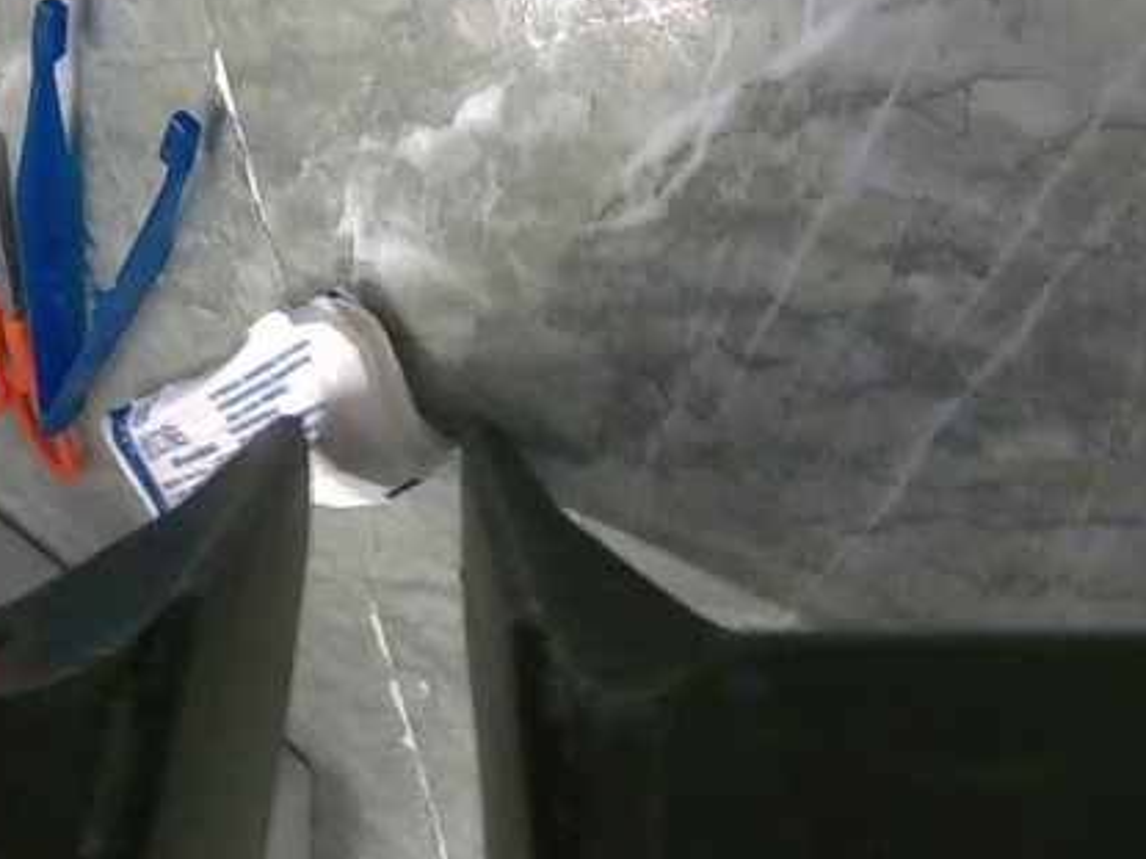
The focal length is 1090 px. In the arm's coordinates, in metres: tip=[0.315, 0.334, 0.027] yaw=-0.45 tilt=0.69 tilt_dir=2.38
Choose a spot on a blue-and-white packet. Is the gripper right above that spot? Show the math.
Blue-and-white packet: pixel (225, 415)
Spot straight below the gripper: (384, 438)
Offset right in the picture ≈ -0.029 m
Offset up in the picture ≈ -0.011 m, ignoring height (the point only appears above the landing spot because of the viewpoint)
Picture right, in the arm's axes = (cos(yaw), sin(yaw)) = (cos(-0.45), sin(-0.45)) = (0.900, -0.435)
Picture up, in the arm's axes = (-sin(yaw), cos(yaw)) = (0.435, 0.900)
Move = offset right × picture right + offset up × picture up = -0.029 × (0.900, -0.435) + (-0.011) × (0.435, 0.900) = (-0.031, 0.003) m
Target = tip + move = (0.315, 0.334) + (-0.031, 0.003) = (0.284, 0.337) m
Distance to move = √((-0.031)² + 0.003²) = 0.031 m
Lined up (within 0.02 m)? 0.031 ≥ 0.02, so no
